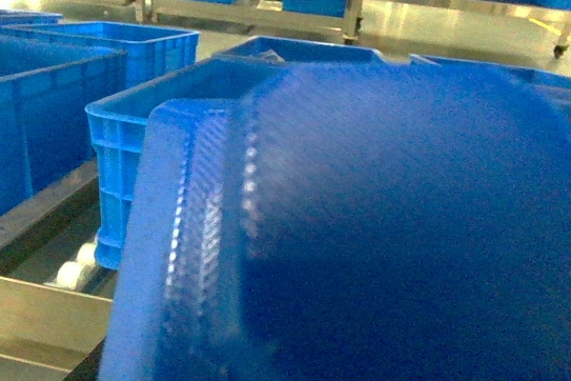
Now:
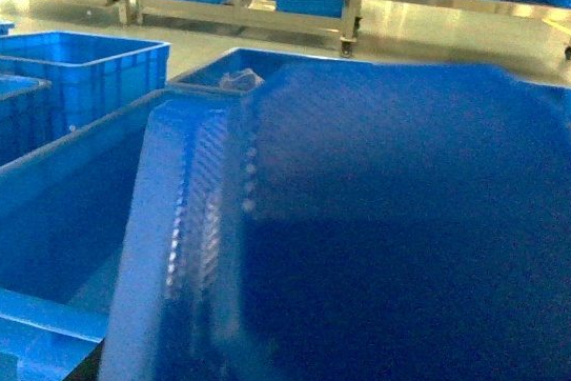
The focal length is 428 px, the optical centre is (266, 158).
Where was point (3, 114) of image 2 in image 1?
[99, 70]
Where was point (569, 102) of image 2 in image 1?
[539, 81]
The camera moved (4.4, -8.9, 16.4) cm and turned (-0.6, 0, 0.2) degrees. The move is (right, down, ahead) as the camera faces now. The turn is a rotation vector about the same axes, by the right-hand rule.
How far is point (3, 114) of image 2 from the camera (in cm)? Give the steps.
Same point in image 1: (99, 70)
Lens distortion: small
Corrected for the turn = (99, 70) rotated by (0.6, 0, -0.2) degrees = (98, 66)
Parallax in x = 98 - 3 = 95 px
Pixels from centre = 98 - 266 = -168 px
Depth = (focal length · move right - pixels from centre · move ahead) / parallax = (428 · 4.4 - (-168) · 16.4) / 95 = (1883.2 - (-2755.2)) / 95 = 4638.4 / 95 = 48.8 cm
